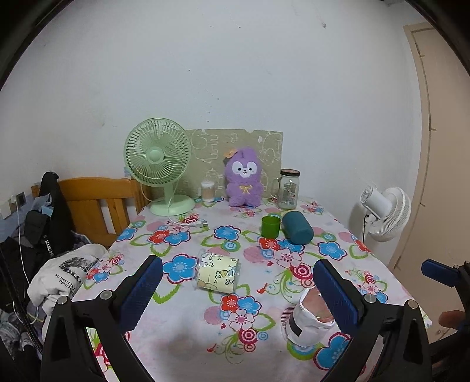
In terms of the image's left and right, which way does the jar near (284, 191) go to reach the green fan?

Left.

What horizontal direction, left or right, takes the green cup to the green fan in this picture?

Left.

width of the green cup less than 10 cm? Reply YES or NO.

YES.

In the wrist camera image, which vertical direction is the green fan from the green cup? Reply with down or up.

Up.

